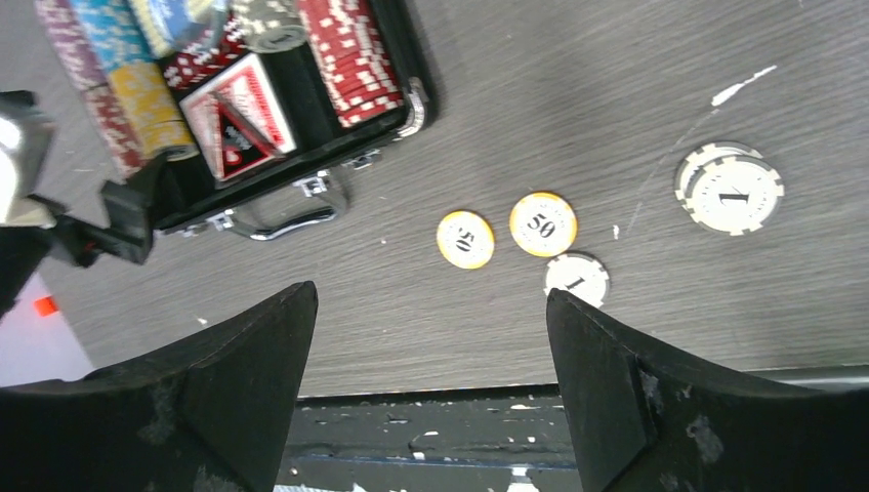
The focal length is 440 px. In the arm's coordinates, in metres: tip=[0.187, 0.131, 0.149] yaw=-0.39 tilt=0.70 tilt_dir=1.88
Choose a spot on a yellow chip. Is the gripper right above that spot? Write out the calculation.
Yellow chip: pixel (465, 236)
Where the gripper would land: (540, 203)
Offset right in the image ≈ -0.047 m
Offset up in the image ≈ -0.028 m
Image right, in the arm's axes = (cos(yaw), sin(yaw)) = (cos(-0.39), sin(-0.39)) = (0.925, -0.380)
Image up, in the arm's axes = (-sin(yaw), cos(yaw)) = (0.380, 0.925)
Move = offset right × image right + offset up × image up = -0.047 × (0.925, -0.380) + (-0.028) × (0.380, 0.925) = (-0.054, -0.008) m
New position = tip + move = (0.187, 0.131) + (-0.054, -0.008) = (0.133, 0.123) m
Distance to move = √((-0.054)² + (-0.008)²) = 0.055 m
Lined up (within 0.02 m)? 0.055 ≥ 0.02, so no
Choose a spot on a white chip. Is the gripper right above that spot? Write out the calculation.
White chip: pixel (577, 276)
Where the gripper would land: (540, 203)
Offset right in the image ≈ 0.026 m
Offset up in the image ≈ -0.041 m
Image right, in the arm's axes = (cos(yaw), sin(yaw)) = (cos(-0.39), sin(-0.39)) = (0.925, -0.380)
Image up, in the arm's axes = (-sin(yaw), cos(yaw)) = (0.380, 0.925)
Move = offset right × image right + offset up × image up = 0.026 × (0.925, -0.380) + (-0.041) × (0.380, 0.925) = (0.008, -0.048) m
New position = tip + move = (0.187, 0.131) + (0.008, -0.048) = (0.195, 0.083) m
Distance to move = √(0.008² + (-0.048)²) = 0.049 m
Lined up (within 0.02 m)? 0.049 ≥ 0.02, so no
